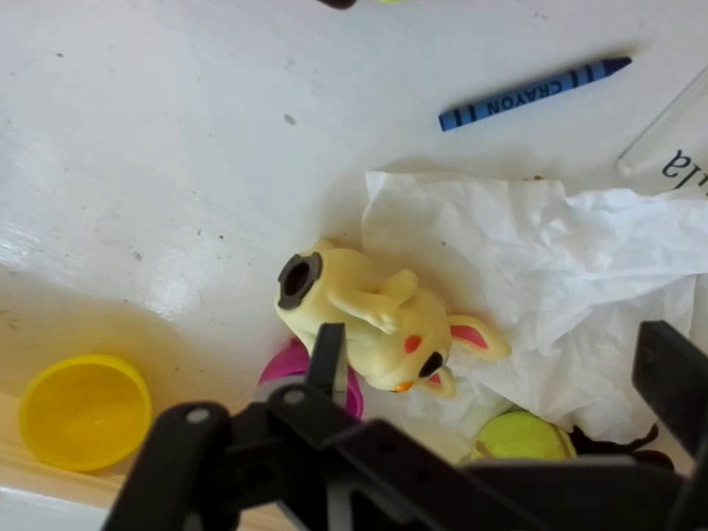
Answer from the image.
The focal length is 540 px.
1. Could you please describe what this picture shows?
The picture shows a pale yellow animal figure with pink inner ears lying beside crumpled white paper on a white surface, with a blue crayon, a yellow cup-like object and black gripper parts also in view.
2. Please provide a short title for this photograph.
Assorted Items on a White Surface
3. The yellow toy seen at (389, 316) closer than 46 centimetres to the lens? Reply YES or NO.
YES
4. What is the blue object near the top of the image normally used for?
It is normally used for drawing and colouring.
